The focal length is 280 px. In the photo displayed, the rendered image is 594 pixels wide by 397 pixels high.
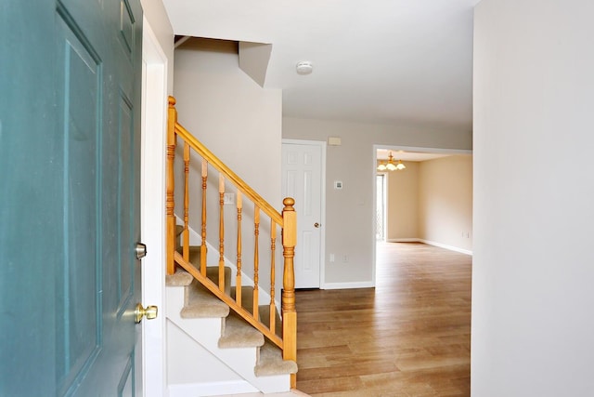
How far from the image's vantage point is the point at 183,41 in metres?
2.45

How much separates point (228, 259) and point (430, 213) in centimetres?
702

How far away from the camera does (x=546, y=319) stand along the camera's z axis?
1.12 metres

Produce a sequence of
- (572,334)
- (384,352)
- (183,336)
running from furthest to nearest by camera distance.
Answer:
(384,352), (183,336), (572,334)

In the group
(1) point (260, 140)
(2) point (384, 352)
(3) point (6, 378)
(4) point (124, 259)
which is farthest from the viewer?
(1) point (260, 140)

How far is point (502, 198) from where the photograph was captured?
132 cm

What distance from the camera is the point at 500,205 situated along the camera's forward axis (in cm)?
133

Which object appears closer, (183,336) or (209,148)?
(183,336)

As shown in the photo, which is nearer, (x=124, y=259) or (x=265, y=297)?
(x=124, y=259)

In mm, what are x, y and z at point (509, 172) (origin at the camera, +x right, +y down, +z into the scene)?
(966, -118, 1284)

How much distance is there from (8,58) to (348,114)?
379 centimetres

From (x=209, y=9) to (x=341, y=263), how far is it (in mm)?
3476

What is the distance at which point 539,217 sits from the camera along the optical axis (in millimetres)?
1145

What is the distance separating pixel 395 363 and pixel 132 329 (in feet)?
7.01

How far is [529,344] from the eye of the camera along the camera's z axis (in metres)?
1.19

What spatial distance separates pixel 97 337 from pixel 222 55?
9.27 feet

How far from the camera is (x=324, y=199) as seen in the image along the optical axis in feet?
13.6

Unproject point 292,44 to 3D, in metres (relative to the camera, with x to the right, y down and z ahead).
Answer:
(-0.03, -1.12, 2.05)

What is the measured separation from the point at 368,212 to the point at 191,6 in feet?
11.2

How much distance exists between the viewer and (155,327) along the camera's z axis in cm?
168

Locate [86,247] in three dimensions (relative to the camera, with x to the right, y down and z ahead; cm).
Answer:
(-42, 10, 56)

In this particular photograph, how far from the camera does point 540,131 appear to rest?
1.14 meters

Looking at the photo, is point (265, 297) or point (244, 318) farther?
point (265, 297)
